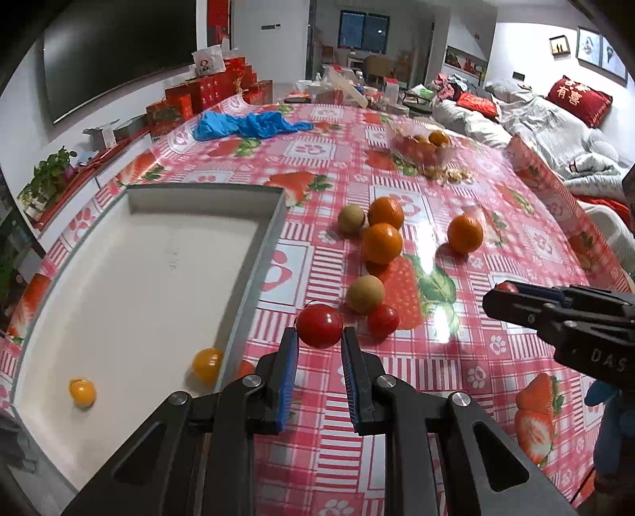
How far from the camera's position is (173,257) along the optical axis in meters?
0.195

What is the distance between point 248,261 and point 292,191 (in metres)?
0.115

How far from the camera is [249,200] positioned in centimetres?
22.2

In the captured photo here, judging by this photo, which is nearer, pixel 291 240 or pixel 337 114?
pixel 291 240

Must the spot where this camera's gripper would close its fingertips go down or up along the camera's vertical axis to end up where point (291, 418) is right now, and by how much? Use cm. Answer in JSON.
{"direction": "down", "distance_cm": 5.4}

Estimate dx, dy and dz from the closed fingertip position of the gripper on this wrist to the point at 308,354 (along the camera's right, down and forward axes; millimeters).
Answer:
(-7, 20, 25)

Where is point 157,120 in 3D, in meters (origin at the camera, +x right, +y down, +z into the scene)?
(-1.195, -1.112, 1.247)

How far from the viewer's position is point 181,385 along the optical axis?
12.9 cm

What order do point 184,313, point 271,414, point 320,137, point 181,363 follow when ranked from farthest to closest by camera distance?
point 320,137
point 184,313
point 181,363
point 271,414

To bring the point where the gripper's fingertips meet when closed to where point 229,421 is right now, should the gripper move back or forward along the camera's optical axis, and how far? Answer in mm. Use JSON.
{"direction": "back", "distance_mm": 72}

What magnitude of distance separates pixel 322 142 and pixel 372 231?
0.265 meters

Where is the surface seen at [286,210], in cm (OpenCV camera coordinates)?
(-3.2, -5.9, 22.7)

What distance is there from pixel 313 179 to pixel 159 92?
2448 mm

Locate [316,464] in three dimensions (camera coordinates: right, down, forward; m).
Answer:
(-0.002, 0.112, 0.110)

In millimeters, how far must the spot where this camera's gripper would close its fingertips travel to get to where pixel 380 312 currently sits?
51

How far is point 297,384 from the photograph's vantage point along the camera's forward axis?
0.142 metres

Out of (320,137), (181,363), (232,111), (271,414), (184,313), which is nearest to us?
(271,414)

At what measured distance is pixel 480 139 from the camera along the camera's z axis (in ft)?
3.926

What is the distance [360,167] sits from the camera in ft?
1.051

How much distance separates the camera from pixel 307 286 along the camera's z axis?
0.190 m

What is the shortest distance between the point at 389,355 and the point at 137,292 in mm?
209

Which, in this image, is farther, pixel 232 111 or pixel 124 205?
pixel 232 111

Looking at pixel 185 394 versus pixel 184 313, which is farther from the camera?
pixel 184 313

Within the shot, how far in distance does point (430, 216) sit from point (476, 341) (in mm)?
154

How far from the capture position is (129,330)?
0.146m

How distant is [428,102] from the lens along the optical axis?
1.738 metres

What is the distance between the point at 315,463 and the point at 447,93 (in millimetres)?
2855
